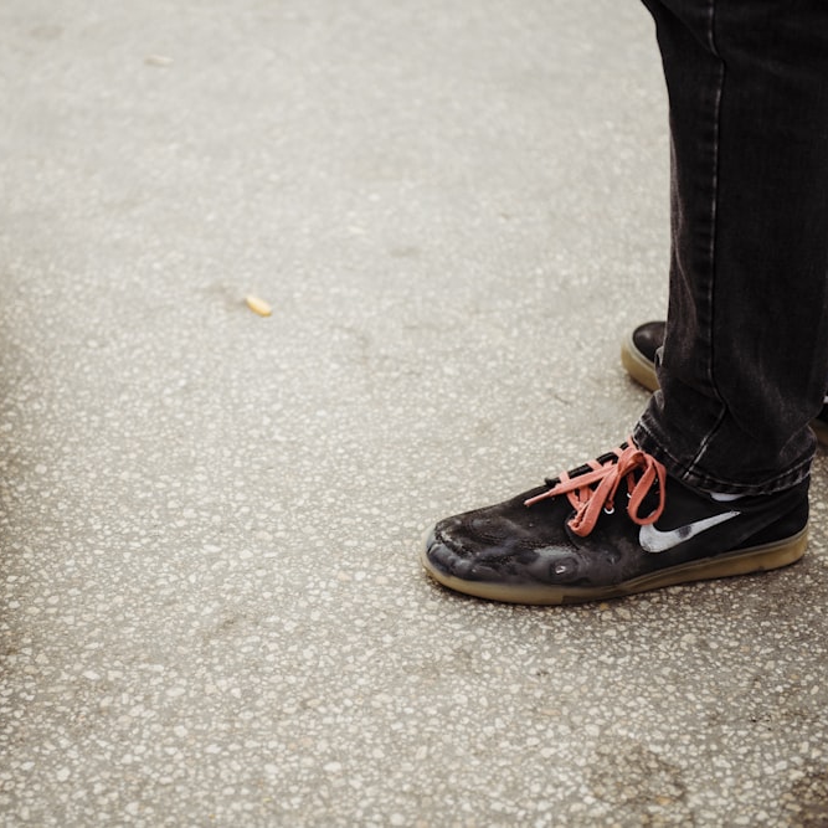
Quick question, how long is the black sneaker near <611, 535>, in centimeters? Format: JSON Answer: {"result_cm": 28}
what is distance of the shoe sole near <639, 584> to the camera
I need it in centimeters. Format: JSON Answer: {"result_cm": 132}
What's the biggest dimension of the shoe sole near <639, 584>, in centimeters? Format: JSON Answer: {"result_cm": 27}
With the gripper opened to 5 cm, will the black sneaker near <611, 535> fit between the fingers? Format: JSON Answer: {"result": false}
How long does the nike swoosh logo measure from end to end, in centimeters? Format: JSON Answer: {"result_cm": 8}
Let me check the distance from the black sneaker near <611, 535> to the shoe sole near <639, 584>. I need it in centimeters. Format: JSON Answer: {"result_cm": 4}
